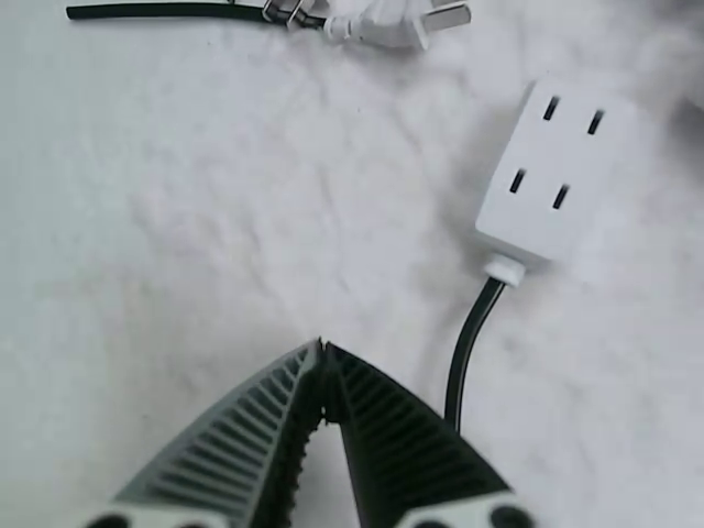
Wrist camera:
**Question:** Estimate how far from the lens the four-slot socket seen at (556, 165) is.
**Answer:** 12.4 cm

**Question:** What is the depth value of the spot at (237, 83)?
**Answer:** 17.3 cm

**Question:** Checking: how far is the spot at (204, 125) from my camera right now?
**Answer:** 17.5 cm

**Question:** How far back from the lens is the spot at (300, 179)?
**Answer:** 16.2 cm

